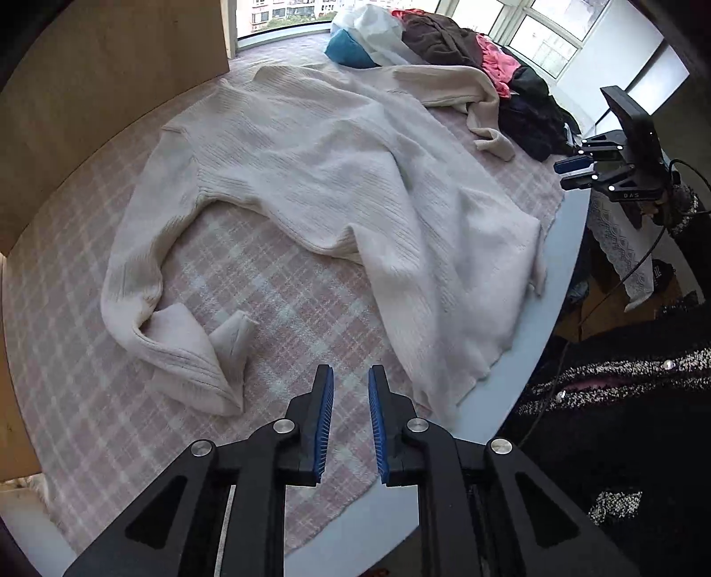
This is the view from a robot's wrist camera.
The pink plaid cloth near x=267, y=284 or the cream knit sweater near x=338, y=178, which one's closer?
The pink plaid cloth

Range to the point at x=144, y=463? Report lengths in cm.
15.7 centimetres

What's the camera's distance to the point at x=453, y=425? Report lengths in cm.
21.5 centimetres

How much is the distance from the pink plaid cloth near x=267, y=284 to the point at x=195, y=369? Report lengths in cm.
9.4 centimetres

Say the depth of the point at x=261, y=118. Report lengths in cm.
28.7 centimetres

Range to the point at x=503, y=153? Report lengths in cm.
33.4 centimetres

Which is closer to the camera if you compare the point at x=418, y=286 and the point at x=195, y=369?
The point at x=195, y=369

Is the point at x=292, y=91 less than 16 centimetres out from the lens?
Nope

